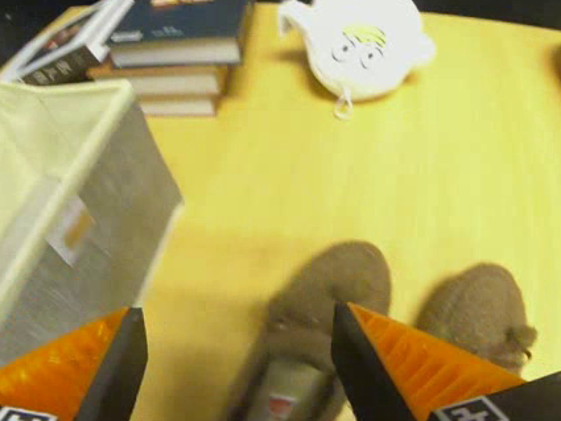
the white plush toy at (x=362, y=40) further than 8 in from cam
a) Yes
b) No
a
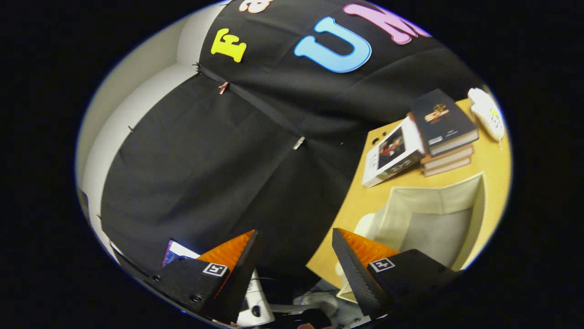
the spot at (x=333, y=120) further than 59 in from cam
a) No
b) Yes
a
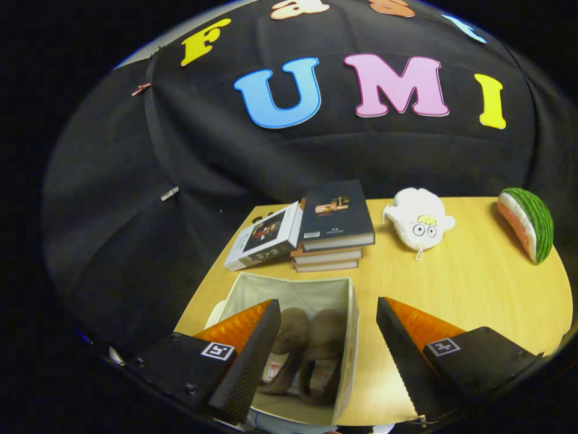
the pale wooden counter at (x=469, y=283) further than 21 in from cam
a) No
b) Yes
a
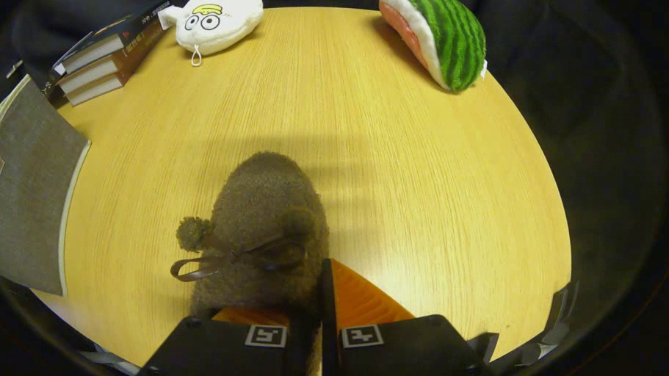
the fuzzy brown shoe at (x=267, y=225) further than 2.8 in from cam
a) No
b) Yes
b
